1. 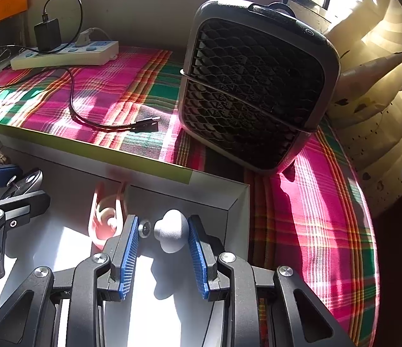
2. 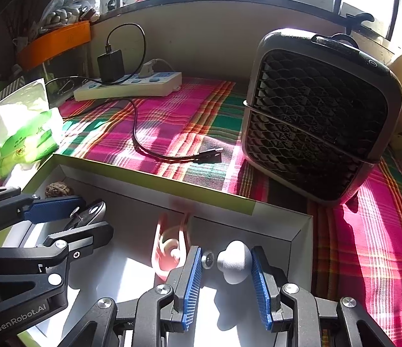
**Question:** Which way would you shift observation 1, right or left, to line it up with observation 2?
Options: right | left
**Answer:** right

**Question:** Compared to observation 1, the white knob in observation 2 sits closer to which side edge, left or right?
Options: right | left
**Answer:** right

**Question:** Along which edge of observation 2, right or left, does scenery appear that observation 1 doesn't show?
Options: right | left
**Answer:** left

